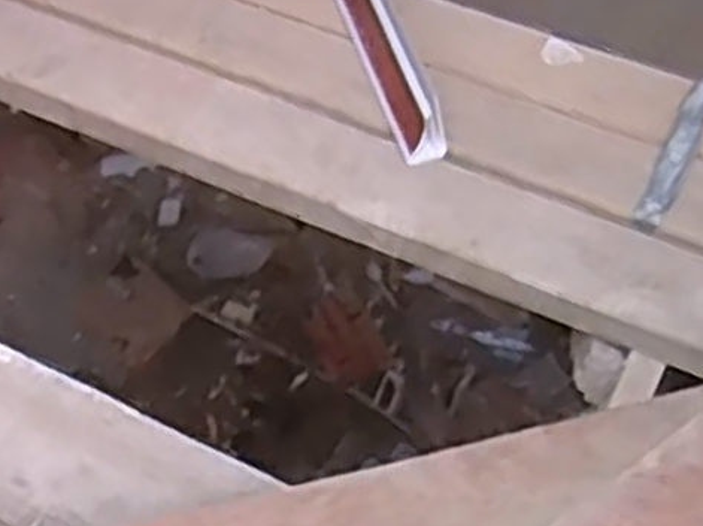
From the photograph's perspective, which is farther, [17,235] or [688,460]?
[17,235]

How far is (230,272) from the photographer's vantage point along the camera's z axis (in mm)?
2644

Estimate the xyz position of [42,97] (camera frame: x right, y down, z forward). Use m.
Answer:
(-0.391, -0.209, 1.444)

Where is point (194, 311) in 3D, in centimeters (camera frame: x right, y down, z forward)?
(-36.0, 11.1, 263.6)

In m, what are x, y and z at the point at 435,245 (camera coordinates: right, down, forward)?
(0.095, -0.020, 1.300)

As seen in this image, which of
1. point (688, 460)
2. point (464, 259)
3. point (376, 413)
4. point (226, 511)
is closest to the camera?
point (688, 460)

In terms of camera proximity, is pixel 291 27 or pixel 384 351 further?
pixel 384 351

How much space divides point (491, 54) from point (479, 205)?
20.3 centimetres

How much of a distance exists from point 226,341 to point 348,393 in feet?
1.05

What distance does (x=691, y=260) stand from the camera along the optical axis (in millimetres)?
1280

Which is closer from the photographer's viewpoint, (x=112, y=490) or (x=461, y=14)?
(x=112, y=490)

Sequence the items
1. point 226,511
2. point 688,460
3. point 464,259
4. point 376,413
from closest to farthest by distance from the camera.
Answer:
point 688,460 < point 226,511 < point 464,259 < point 376,413

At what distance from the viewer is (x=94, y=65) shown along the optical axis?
4.720 feet

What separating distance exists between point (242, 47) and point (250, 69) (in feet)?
0.11

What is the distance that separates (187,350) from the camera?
263.6 centimetres

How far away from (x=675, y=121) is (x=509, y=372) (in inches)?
45.97

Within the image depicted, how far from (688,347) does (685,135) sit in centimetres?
26.9

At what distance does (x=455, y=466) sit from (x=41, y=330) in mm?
1960

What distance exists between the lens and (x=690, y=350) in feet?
4.08

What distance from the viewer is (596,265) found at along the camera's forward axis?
4.230ft

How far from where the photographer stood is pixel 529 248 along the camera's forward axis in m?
1.30

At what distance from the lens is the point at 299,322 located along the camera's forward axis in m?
2.61

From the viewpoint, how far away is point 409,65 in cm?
136.0
